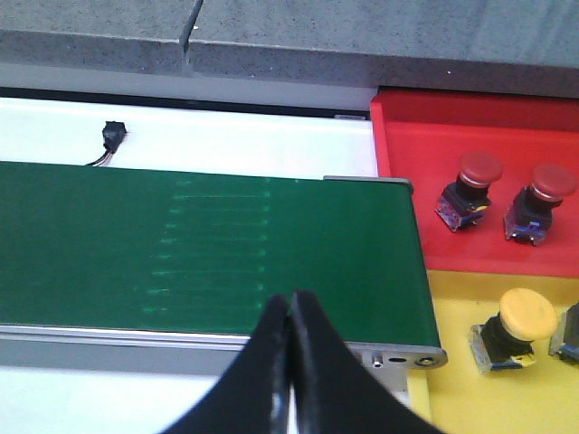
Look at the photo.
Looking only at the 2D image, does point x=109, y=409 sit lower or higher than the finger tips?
Lower
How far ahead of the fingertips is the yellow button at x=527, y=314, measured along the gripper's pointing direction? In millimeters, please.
162 mm
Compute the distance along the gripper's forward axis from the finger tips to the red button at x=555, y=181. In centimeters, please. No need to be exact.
27 cm
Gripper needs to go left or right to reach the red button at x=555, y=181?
Right
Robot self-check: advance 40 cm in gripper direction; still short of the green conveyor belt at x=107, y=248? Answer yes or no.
No
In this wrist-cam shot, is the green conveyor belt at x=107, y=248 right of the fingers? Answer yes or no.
No
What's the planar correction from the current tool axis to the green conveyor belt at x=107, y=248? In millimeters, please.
Left 139 mm; down 76 mm
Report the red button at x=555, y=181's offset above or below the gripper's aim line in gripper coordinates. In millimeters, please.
Down 44 mm
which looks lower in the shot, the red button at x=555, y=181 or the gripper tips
The gripper tips
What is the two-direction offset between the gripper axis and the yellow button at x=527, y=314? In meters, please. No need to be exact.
Right 0.16 m; down 0.10 m
